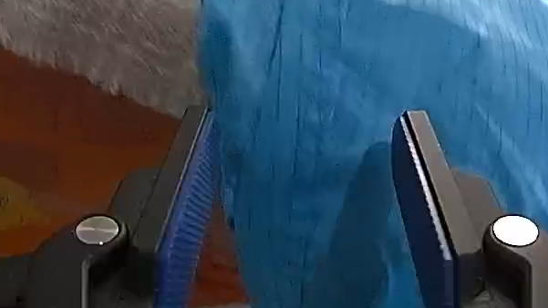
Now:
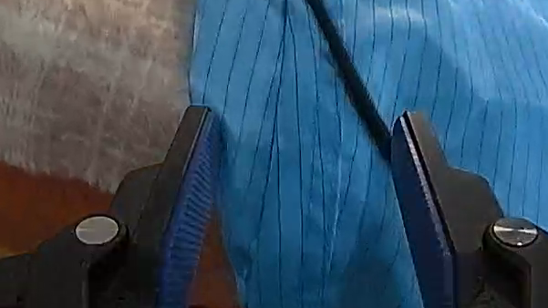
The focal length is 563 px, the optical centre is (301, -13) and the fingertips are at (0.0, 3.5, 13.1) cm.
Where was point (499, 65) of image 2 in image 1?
[488, 13]
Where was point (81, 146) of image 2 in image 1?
[91, 39]
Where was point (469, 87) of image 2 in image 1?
[461, 27]
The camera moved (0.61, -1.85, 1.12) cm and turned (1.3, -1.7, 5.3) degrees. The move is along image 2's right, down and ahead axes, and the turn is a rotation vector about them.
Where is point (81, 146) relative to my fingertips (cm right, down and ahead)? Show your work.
In image 1: (91, 39)
Lens distortion: too large to triangulate
Depth by eye: about 12.9 cm
Right of the camera: about -5.5 cm
Down from the camera: about 4.0 cm
Offset = (right, down, depth) - fingertips = (-5.5, 4.0, 12.9) - (0.0, 3.5, 13.1) = (-5.5, 0.5, -0.2) cm
Between the fingers? no
